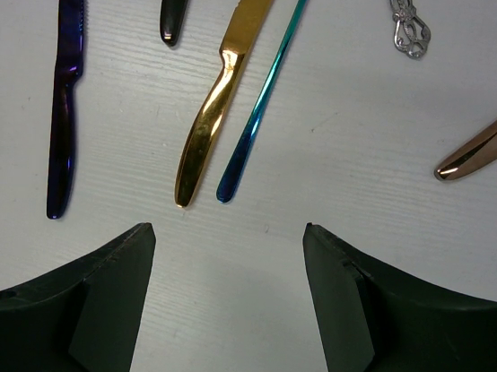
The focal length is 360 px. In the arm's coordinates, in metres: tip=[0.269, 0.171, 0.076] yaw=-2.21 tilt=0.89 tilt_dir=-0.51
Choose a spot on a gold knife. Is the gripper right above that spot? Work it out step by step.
Gold knife: pixel (495, 141)
Going straight down, the gripper lands at: (248, 217)
Gap right in the picture: about 0.141 m
Gap up in the picture: about 0.043 m
Picture right, in the arm's axes = (cos(yaw), sin(yaw)) = (cos(-2.21), sin(-2.21)) = (-0.597, -0.803)
Picture up, in the arm's axes = (-sin(yaw), cos(yaw)) = (0.803, -0.597)
Move = gap right * picture right + gap up * picture up = 0.141 * (-0.597, -0.803) + 0.043 * (0.803, -0.597) = (-0.050, -0.139) m
New position = tip + move = (0.269, 0.171) + (-0.050, -0.139) = (0.219, 0.032) m
Distance to move = sqrt((-0.050)^2 + (-0.139)^2) = 0.148 m
Lined up (within 0.02 m)? 0.148 >= 0.02, so no
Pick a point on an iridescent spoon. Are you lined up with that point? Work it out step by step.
Iridescent spoon: pixel (231, 179)
Going straight down, the gripper lands at: (248, 217)
Gap right in the picture: about -0.010 m
Gap up in the picture: about 0.024 m
Picture right, in the arm's axes = (cos(yaw), sin(yaw)) = (cos(-2.21), sin(-2.21)) = (-0.597, -0.803)
Picture up, in the arm's axes = (-sin(yaw), cos(yaw)) = (0.803, -0.597)
Move = gap right * picture right + gap up * picture up = -0.010 * (-0.597, -0.803) + 0.024 * (0.803, -0.597) = (0.025, -0.006) m
New position = tip + move = (0.269, 0.171) + (0.025, -0.006) = (0.294, 0.165) m
Distance to move = sqrt(0.025^2 + (-0.006)^2) = 0.026 m
Lined up (within 0.02 m)? 0.026 >= 0.02, so no
